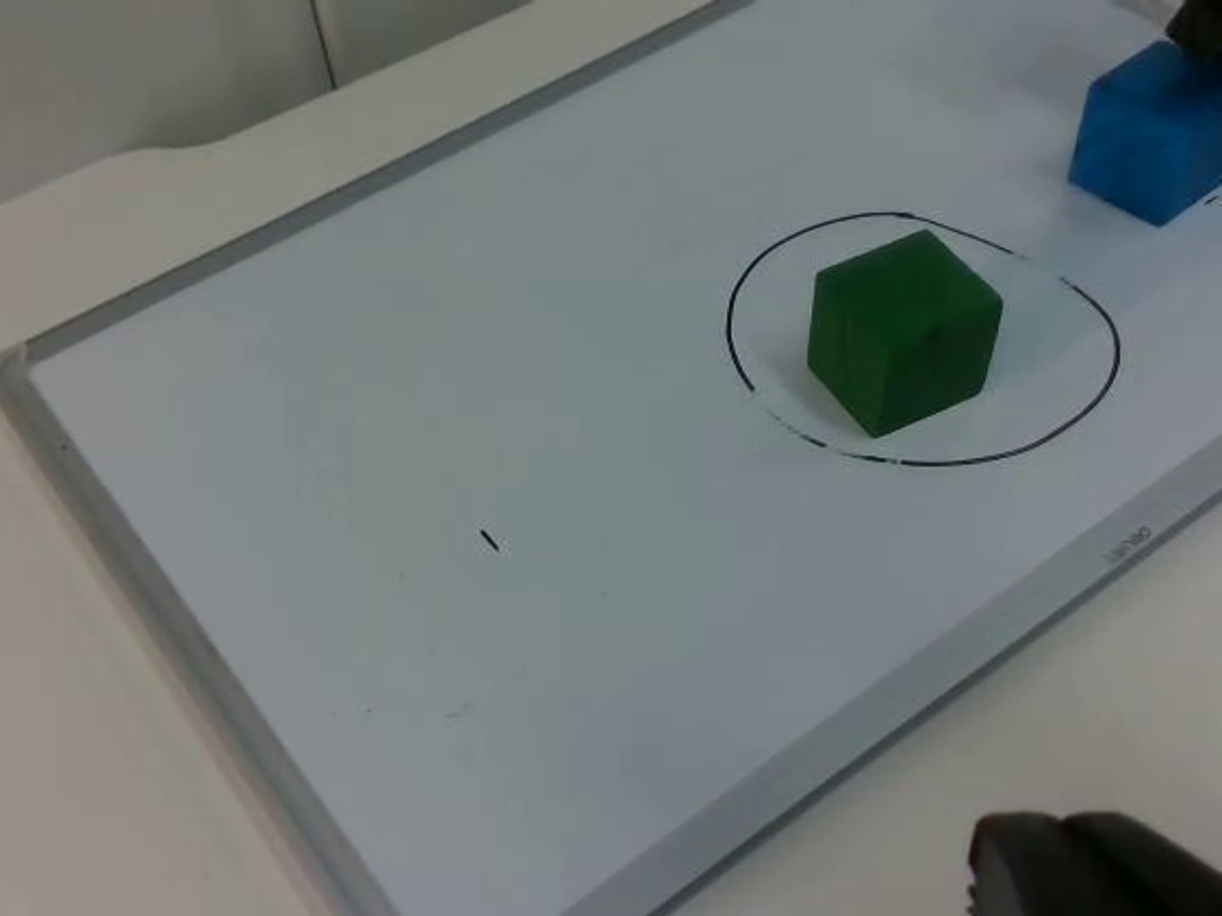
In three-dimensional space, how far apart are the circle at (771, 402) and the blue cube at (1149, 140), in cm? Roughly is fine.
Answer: 19 cm.
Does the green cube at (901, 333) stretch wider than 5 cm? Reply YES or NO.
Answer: YES.
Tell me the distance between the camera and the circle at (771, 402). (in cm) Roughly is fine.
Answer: 54 cm.
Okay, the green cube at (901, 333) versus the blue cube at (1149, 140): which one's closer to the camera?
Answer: The green cube.
